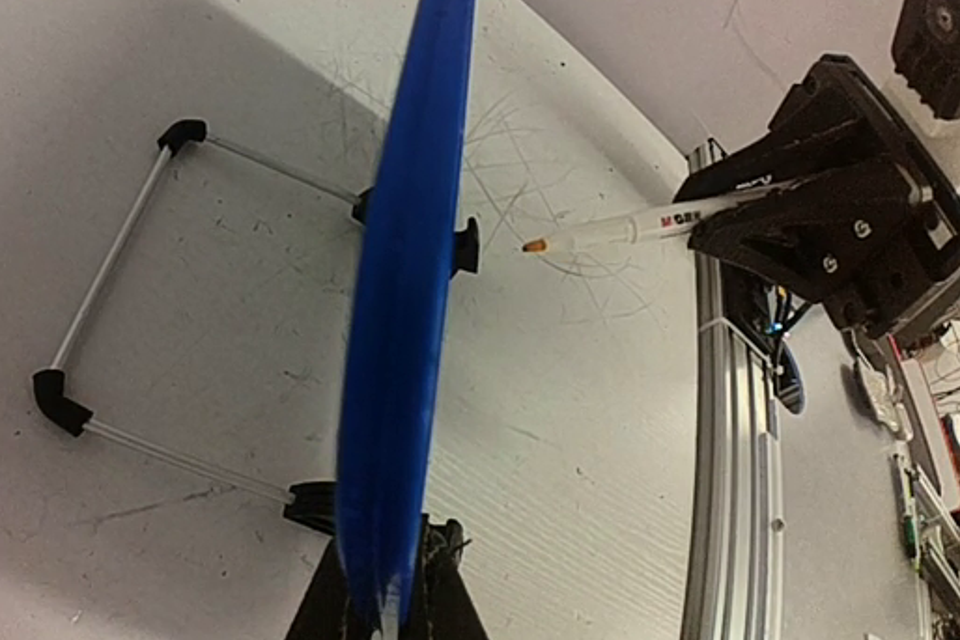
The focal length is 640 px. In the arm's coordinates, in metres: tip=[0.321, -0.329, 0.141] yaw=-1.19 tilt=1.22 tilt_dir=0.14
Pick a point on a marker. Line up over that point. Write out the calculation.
Marker: at (671, 221)
Spot straight below the gripper: (175, 608)
Gap right in the picture ≈ 0.096 m
Gap up in the picture ≈ 0.106 m
Picture right, in the arm's axes = (cos(yaw), sin(yaw)) = (cos(-1.19), sin(-1.19)) = (0.372, -0.928)
Picture up, in the arm's axes = (-sin(yaw), cos(yaw)) = (0.928, 0.372)
Move = gap right × picture right + gap up × picture up = 0.096 × (0.372, -0.928) + 0.106 × (0.928, 0.372) = (0.134, -0.050) m
New position = tip + move = (0.321, -0.329) + (0.134, -0.050) = (0.455, -0.379) m
Length of the move = √(0.134² + (-0.050)²) = 0.143 m
Lined up already (within 0.02 m)? 0.143 ≥ 0.02, so no
